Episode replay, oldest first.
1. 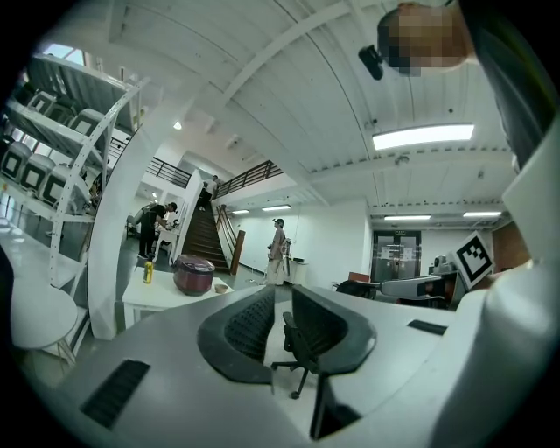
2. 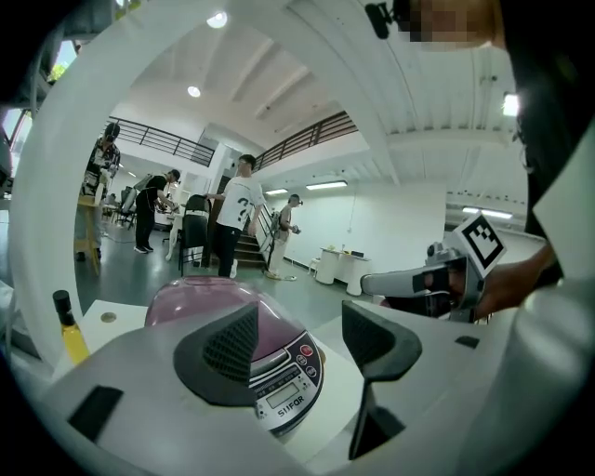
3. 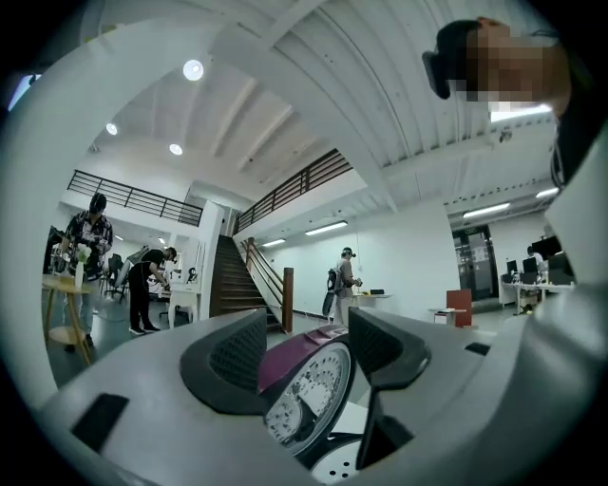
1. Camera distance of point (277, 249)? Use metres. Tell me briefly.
Looks like 5.43 m.
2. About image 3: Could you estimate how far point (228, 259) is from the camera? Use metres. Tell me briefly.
Somewhere near 4.11 m.
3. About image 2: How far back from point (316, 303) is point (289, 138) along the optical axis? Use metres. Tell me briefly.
1.81 m.
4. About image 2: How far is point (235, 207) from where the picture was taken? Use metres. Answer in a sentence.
Point (235, 207) sits about 1.57 m away.
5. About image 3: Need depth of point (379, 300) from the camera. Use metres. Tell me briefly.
Close to 2.32 m.
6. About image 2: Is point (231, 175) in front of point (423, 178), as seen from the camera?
no
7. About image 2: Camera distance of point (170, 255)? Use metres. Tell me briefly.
1.81 m, roughly.
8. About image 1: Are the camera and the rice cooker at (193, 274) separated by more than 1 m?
no
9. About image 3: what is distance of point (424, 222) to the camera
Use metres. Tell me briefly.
Close to 2.37 m.
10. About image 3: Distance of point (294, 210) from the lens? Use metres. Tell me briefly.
Looks like 3.10 m.
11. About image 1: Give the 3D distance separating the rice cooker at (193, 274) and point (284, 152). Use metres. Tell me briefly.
Roughly 2.18 m in a straight line.
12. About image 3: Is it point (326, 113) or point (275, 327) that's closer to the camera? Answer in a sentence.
That's point (326, 113).
